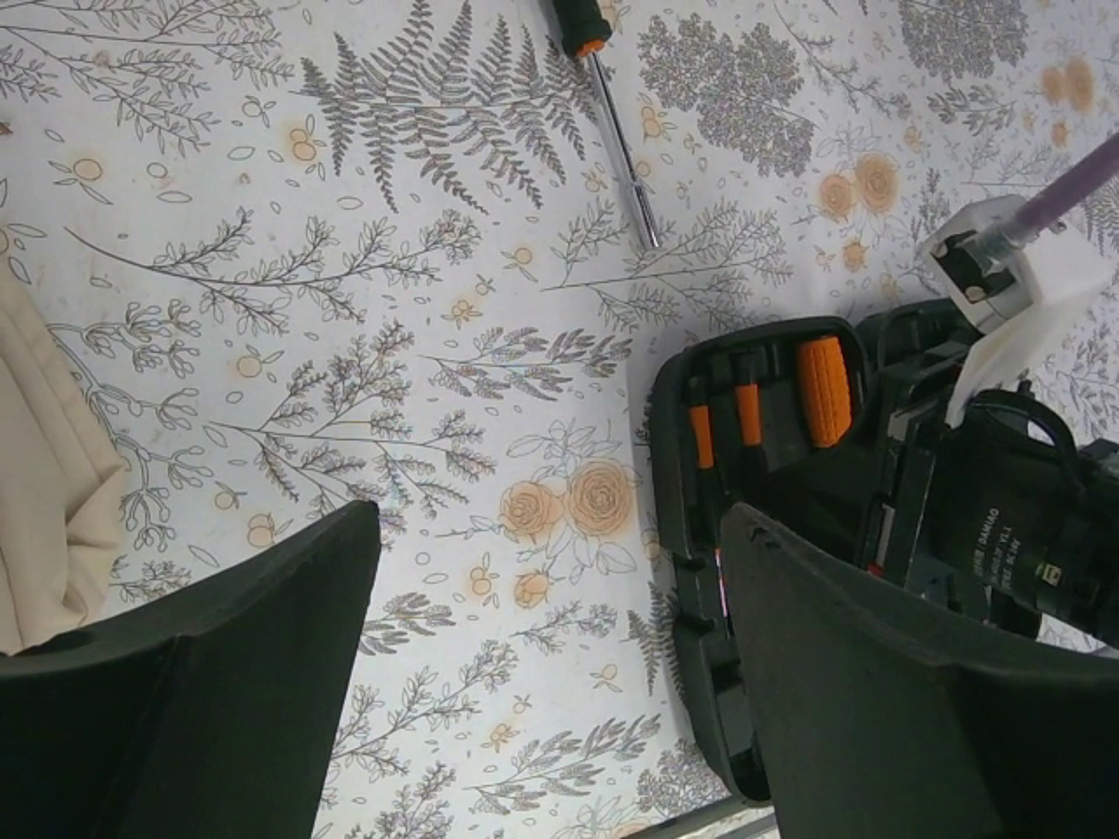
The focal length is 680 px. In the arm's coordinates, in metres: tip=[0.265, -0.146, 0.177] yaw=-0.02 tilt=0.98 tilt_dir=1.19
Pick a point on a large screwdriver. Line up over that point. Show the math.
Large screwdriver: pixel (584, 27)
Where the gripper would land: (373, 476)
Offset right in the picture ≈ 0.092 m
Offset up in the picture ≈ 0.214 m
Picture right, in the arm's axes = (cos(yaw), sin(yaw)) = (cos(-0.02), sin(-0.02)) = (1.000, -0.020)
Picture up, in the arm's axes = (-sin(yaw), cos(yaw)) = (0.020, 1.000)
Move = offset right × picture right + offset up × picture up = 0.092 × (1.000, -0.020) + 0.214 × (0.020, 1.000) = (0.096, 0.212) m
Goal = tip + move = (0.265, -0.146) + (0.096, 0.212) = (0.361, 0.066) m
Distance to move = √(0.096² + 0.212²) = 0.233 m
Already lined up (within 0.02 m)? 0.233 ≥ 0.02, so no
